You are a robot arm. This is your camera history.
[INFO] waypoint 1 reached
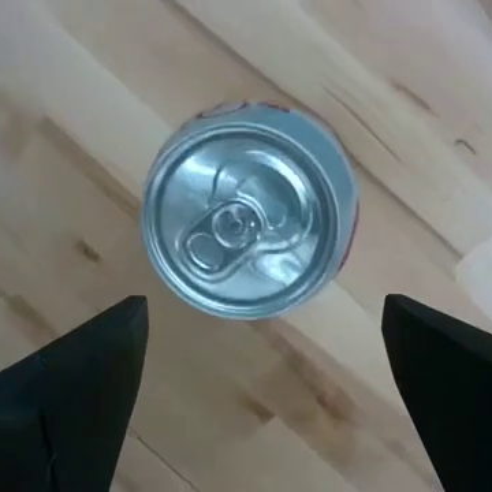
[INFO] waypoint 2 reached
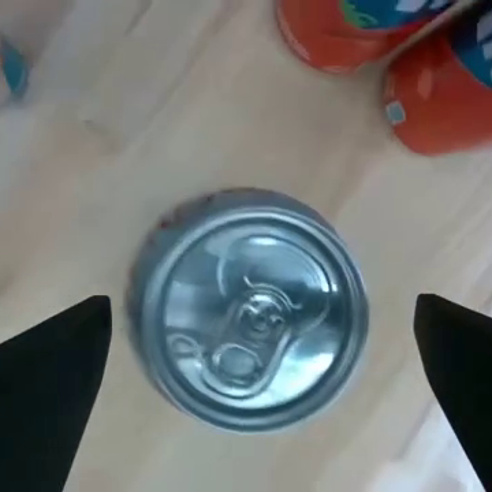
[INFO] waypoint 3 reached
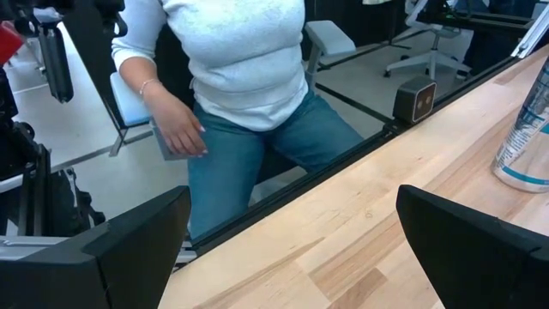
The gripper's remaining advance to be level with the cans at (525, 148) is 14.0 centimeters.
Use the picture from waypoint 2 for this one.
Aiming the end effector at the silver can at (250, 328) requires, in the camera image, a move down.
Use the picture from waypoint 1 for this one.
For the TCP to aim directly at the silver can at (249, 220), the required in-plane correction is 0.6 centimeters left and 1.9 centimeters up.
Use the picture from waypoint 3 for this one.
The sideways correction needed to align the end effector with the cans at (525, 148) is 21.6 centimeters right.
